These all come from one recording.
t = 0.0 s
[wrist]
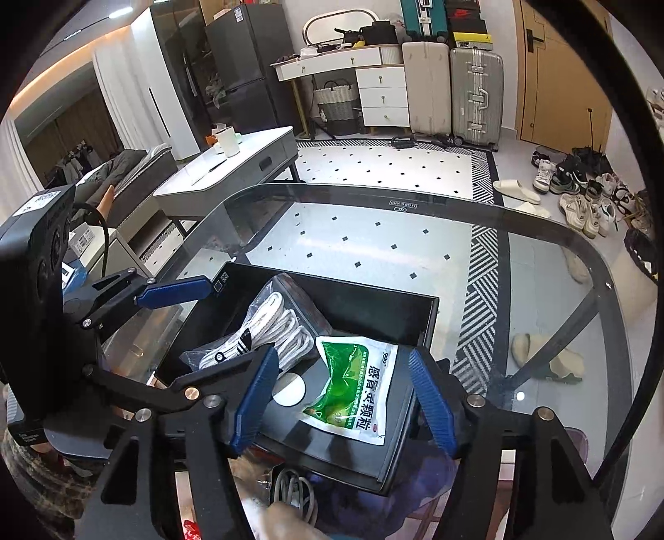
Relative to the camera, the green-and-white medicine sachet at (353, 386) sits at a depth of 17.8 centimeters.
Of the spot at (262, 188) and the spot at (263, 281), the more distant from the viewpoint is the spot at (262, 188).
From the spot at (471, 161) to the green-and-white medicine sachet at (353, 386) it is 154.1 centimeters.
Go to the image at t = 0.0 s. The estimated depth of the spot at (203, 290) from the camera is 17.2 centimeters.
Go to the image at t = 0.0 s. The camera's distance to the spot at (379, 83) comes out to 129.1 centimeters.
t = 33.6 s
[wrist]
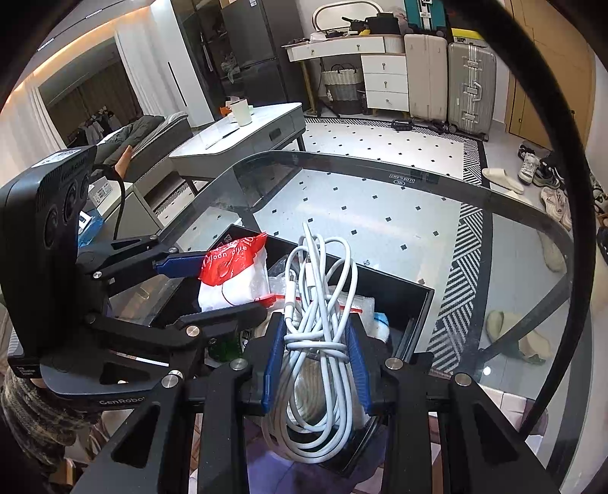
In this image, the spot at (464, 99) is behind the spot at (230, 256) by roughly 87.9 centimeters.
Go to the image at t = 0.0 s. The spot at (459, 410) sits 6.9 centimeters from the camera.
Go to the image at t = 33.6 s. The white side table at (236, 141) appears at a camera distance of 80.7 centimeters.
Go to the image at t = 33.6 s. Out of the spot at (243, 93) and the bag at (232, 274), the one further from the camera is the spot at (243, 93).
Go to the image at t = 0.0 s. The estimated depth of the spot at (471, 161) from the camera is 124.5 centimeters.
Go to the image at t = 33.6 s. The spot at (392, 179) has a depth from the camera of 34.4 centimeters.
